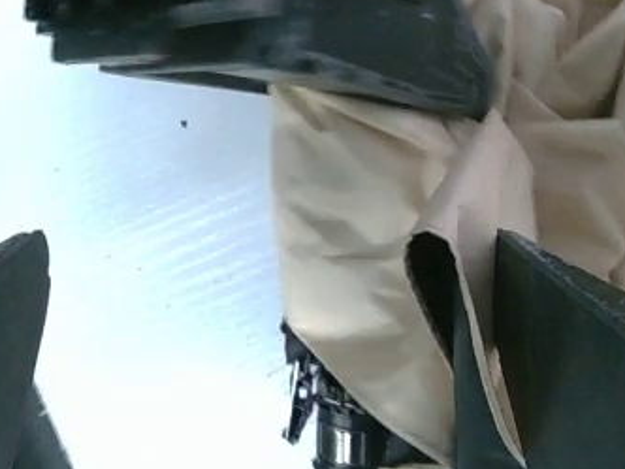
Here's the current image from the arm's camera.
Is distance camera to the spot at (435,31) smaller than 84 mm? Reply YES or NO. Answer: NO.
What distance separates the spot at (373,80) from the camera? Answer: Around 158 mm.
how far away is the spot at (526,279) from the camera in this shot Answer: Around 137 mm.
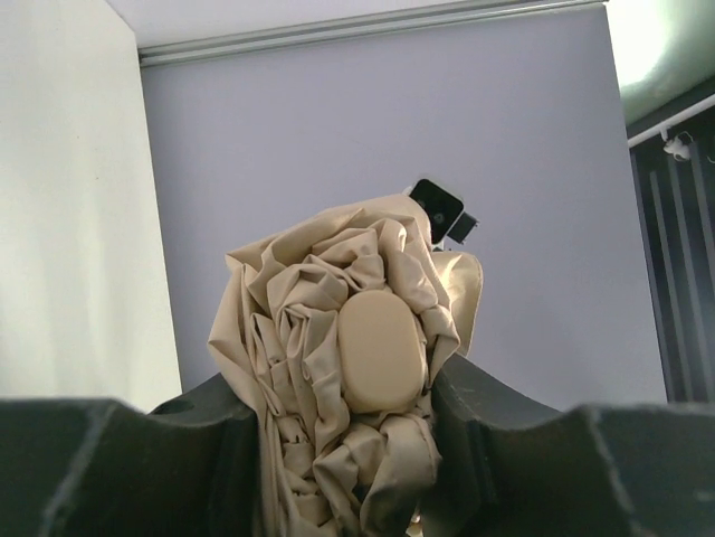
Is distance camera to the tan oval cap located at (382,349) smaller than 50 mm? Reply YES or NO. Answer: NO.
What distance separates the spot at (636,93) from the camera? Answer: Around 1898 mm.
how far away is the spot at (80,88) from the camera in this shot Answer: Around 592 mm.
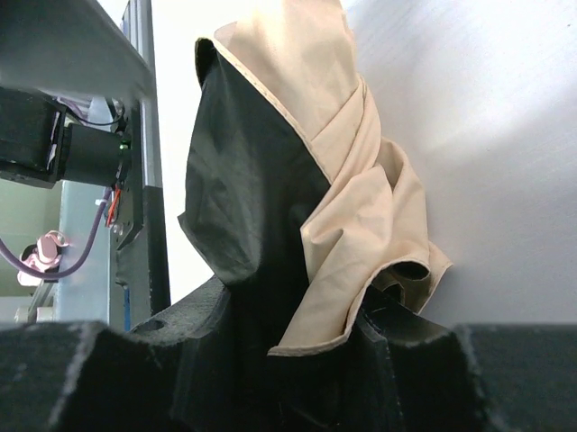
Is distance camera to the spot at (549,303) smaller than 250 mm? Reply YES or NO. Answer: YES.
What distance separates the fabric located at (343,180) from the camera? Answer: Around 115 mm.
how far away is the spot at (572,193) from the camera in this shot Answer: Around 104 mm.
